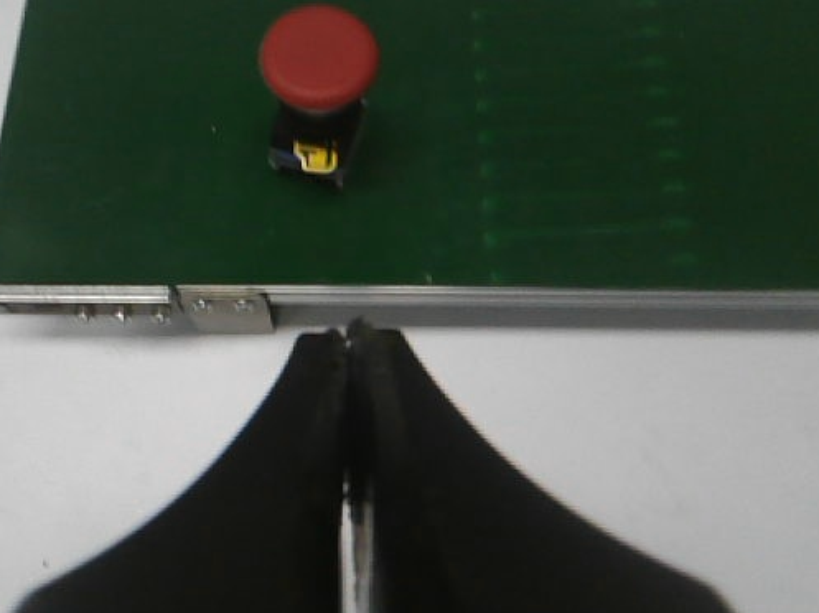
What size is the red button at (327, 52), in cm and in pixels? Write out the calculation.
Physical size ≈ 3.8 cm
Endpoints: (267, 83), (370, 32)
Apparent size = sqrt((370 - 267)^2 + (83 - 32)^2) = 115 px
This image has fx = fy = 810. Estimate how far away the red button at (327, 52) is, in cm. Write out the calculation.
Depth = focal length * physical size / apparent size = 810 * 3.8 / 115 = 26.8 cm
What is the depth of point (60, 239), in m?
0.312
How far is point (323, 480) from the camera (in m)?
0.088
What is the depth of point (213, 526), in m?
0.068
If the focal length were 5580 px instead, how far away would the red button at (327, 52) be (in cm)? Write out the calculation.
Depth = focal length * physical size / apparent size = 5580 * 3.8 / 115 = 184.4 cm
